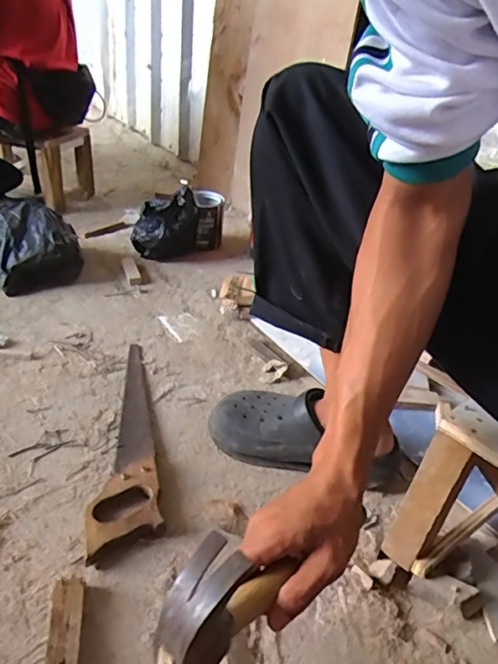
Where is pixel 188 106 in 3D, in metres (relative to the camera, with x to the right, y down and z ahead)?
(-0.245, -0.911, 2.044)

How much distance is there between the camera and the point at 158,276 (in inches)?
46.40

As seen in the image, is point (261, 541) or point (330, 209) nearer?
point (261, 541)

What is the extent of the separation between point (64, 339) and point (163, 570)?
0.503 meters

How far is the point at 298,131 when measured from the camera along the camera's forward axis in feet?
1.655

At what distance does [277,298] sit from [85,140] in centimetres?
126.6

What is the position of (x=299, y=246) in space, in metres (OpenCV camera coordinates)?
(0.059, -0.100, 0.590)

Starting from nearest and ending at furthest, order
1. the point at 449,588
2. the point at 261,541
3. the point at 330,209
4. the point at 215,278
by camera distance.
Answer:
the point at 261,541 < the point at 330,209 < the point at 449,588 < the point at 215,278

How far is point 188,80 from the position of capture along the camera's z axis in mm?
1964

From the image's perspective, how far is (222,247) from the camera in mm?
1323

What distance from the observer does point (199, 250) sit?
1.312 m

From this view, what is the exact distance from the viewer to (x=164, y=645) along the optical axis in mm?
312

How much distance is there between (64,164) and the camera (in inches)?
63.62

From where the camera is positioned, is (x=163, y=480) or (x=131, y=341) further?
(x=131, y=341)

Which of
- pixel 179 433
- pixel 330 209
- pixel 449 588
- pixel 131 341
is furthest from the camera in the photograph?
pixel 131 341

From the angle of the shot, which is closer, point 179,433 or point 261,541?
point 261,541

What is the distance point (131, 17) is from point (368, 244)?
2.367 metres

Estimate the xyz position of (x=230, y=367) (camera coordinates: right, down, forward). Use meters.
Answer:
(-0.033, 0.064, 0.917)

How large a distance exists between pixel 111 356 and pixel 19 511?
13.20 inches

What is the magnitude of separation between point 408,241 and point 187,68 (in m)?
1.833

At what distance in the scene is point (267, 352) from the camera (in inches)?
37.82

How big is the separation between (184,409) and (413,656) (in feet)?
1.490

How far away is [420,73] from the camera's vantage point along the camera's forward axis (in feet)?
1.065
